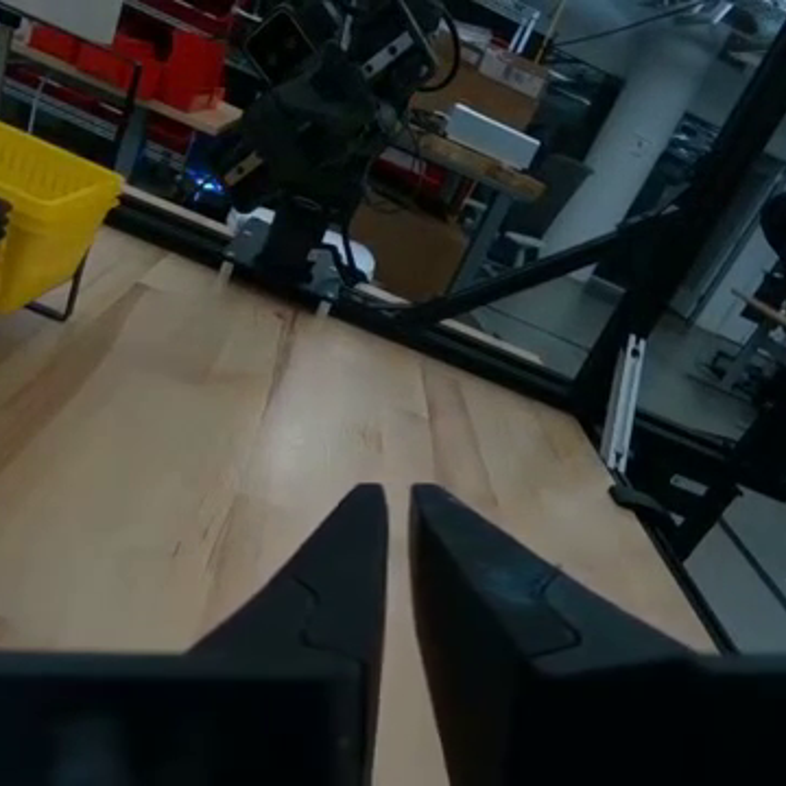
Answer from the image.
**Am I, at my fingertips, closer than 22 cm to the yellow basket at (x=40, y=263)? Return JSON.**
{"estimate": false}

